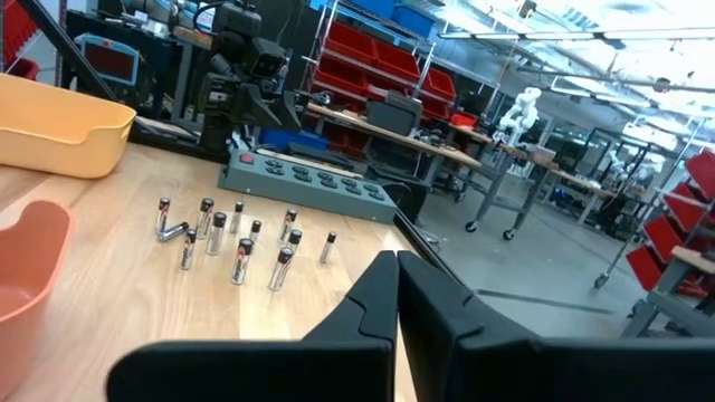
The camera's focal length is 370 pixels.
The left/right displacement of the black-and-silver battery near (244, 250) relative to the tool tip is 13 centimeters left.
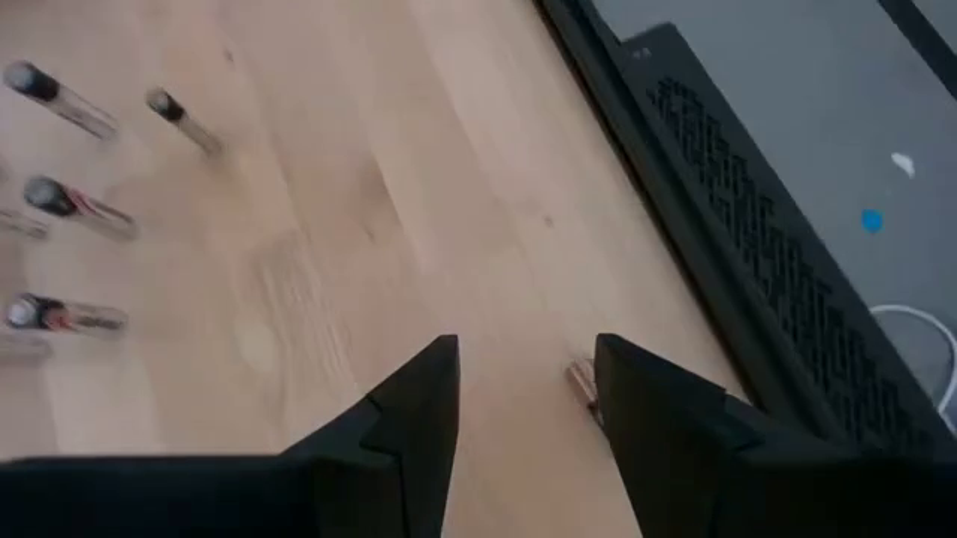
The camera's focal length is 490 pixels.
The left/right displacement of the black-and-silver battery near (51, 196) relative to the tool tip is 19 centimeters left.
